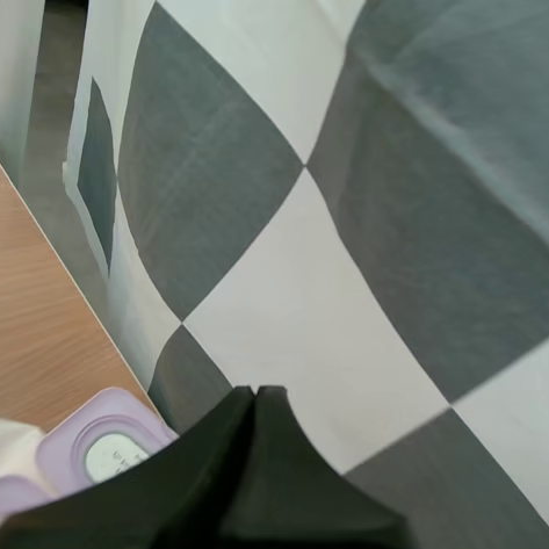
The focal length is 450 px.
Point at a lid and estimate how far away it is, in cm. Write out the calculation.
Location: (110, 447)
Edges: (49, 481), (147, 407)
Size in the image = sqrt((147 - 49)^2 + (481 - 407)^2) = 123 px
Real size ≈ 7.0 cm
Distance = focal length * real size / size in the image = 450 * 7.0 / 123 = 25.6 cm
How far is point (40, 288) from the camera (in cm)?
38.1
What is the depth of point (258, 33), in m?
0.253
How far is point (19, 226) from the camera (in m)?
0.406
